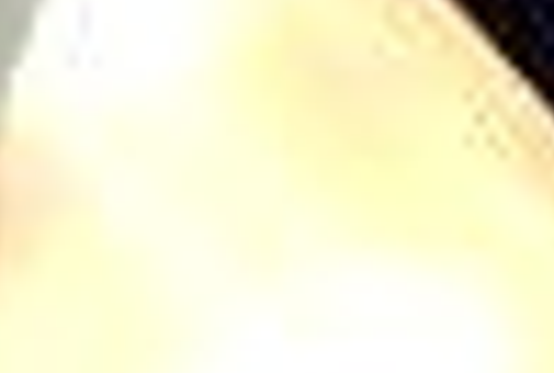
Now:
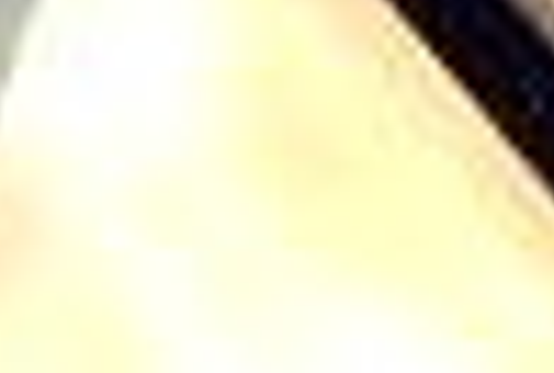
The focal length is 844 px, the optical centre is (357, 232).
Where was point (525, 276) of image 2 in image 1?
[552, 230]
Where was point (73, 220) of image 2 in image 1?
[94, 188]
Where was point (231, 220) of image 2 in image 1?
[255, 183]
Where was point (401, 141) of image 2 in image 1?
[425, 97]
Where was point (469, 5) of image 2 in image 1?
out of view
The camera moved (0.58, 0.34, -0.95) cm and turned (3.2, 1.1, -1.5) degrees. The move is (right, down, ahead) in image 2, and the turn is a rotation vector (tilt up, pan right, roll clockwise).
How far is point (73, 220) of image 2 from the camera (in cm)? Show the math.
Match in image 1: (94, 188)
Lens distortion: too large to triangulate
Depth by eye ≈ 39.2 cm
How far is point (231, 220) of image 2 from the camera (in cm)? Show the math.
Match in image 1: (255, 183)
Lens distortion: small
With the camera's turn undone = (255, 183) rotated by (-3.2, -1.1, 1.5) degrees = (239, 227)
Disparity in x = 239 - 231 = 8 px, too small to triangulate
Depth by eye ≈ 43.6 cm
